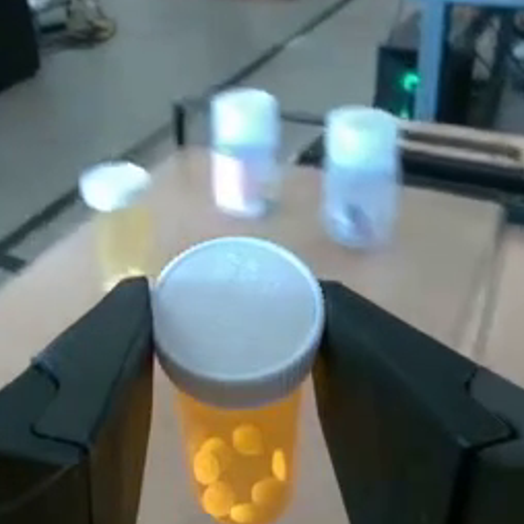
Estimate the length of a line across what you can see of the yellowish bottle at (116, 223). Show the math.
Actual size ~ 2.3 cm
Opposite edges: (95, 229), (149, 216)
Size in the image = sqrt((149 - 95)**2 + (229 - 216)**2) = 56 px
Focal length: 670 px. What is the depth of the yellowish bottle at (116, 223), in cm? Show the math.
Depth = focal length * actual size / size in the image = 670 * 2.3 / 56 = 27.5 cm
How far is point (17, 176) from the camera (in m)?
2.582
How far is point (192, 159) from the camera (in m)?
0.418
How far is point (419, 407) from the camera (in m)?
0.068
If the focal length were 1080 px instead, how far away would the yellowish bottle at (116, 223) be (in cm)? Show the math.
Depth = focal length * actual size / size in the image = 1080 * 2.3 / 56 = 44.4 cm
